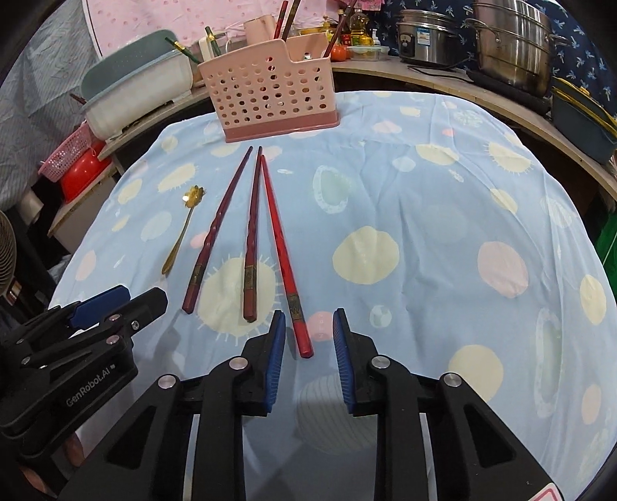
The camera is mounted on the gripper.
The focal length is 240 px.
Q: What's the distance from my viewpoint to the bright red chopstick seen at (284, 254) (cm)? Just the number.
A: 17.0
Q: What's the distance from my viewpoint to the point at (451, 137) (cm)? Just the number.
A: 24.0
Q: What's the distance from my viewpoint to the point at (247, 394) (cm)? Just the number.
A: 6.6
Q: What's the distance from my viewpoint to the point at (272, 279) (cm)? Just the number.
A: 16.2
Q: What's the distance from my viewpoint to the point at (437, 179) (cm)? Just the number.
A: 19.4
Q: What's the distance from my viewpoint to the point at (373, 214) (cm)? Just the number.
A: 18.3
